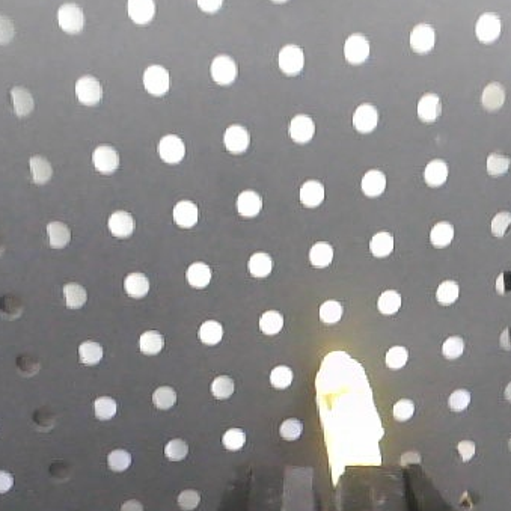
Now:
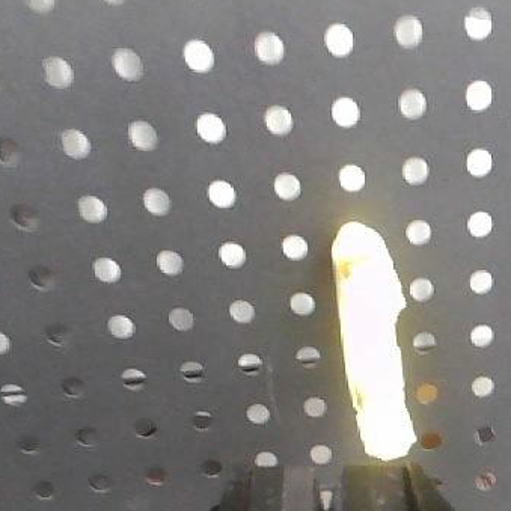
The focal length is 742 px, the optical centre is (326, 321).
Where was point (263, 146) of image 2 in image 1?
[247, 289]
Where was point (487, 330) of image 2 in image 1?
[469, 445]
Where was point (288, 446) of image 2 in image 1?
out of view
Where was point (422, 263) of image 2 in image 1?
[402, 385]
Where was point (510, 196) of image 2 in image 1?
[478, 321]
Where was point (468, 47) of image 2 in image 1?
[428, 194]
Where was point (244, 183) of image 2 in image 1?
[232, 321]
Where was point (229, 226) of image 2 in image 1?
[219, 361]
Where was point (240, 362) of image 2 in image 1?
hidden
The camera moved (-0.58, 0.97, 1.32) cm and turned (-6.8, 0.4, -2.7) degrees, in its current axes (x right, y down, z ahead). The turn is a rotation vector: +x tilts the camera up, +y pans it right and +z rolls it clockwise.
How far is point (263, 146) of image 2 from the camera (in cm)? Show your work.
Same point in image 1: (247, 289)
Lens distortion: small
Corrected for the turn = (247, 289) rotated by (6.8, -0.4, 2.7) degrees = (244, 196)
Parallax in y = 196 - 146 = 50 px
Pixels from centre = 196 - 321 = -125 px
Depth = (focal length * move down - pixels from centre * move ahead) / parallax = (742 * 0.97 - (-125) * 1.32) / 50 = (719.74 - (-165)) / 50 = 884.74 / 50 = 17.7 cm
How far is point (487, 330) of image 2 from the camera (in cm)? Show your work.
Same point in image 1: (469, 445)
Lens distortion: small
Corrected for the turn = (469, 445) rotated by (6.8, -0.4, 2.7) degrees = (458, 362)
Parallax in y = 362 - 330 = 32 px
Pixels from centre = 362 - 321 = 41 px
Depth = (focal length * move down - pixels from centre * move ahead) / parallax = (742 * 0.97 - 41 * 1.32) / 32 = (719.74 - 54.12) / 32 = 665.62 / 32 = 20.8 cm
